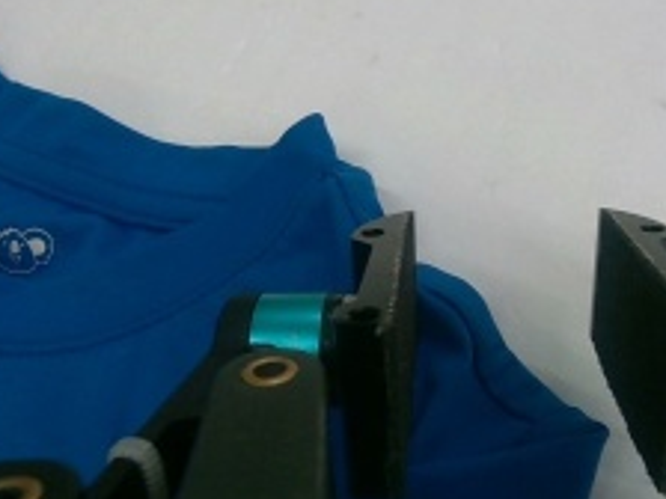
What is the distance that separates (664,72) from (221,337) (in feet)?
0.386

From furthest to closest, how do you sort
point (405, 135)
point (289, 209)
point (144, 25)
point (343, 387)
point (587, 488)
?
1. point (144, 25)
2. point (405, 135)
3. point (289, 209)
4. point (587, 488)
5. point (343, 387)

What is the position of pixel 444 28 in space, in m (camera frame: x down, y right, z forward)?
(-0.056, 0.029, 0.163)

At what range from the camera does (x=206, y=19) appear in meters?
0.186

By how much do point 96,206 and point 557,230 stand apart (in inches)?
3.92

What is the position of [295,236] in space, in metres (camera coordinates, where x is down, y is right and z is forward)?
(-0.002, -0.006, 0.117)

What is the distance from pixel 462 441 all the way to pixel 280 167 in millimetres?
67

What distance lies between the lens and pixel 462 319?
9.8 centimetres

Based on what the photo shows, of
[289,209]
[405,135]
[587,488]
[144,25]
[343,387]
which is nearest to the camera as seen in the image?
[343,387]

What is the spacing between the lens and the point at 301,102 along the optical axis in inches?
6.34

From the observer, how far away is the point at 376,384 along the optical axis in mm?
73

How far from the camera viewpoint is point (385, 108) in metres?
0.154

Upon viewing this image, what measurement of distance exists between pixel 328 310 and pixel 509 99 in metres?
0.088

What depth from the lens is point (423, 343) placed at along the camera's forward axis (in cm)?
9.9

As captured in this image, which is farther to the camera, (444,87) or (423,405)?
(444,87)

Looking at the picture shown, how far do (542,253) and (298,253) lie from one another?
4.8cm

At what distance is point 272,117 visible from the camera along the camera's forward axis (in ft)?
0.527

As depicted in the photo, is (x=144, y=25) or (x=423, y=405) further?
(x=144, y=25)

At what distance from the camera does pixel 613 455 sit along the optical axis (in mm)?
99

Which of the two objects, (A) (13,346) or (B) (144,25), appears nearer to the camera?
(A) (13,346)

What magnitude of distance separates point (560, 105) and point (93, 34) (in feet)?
0.427

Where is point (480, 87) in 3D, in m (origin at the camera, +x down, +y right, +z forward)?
(-0.038, 0.035, 0.150)

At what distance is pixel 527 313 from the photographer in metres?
0.118
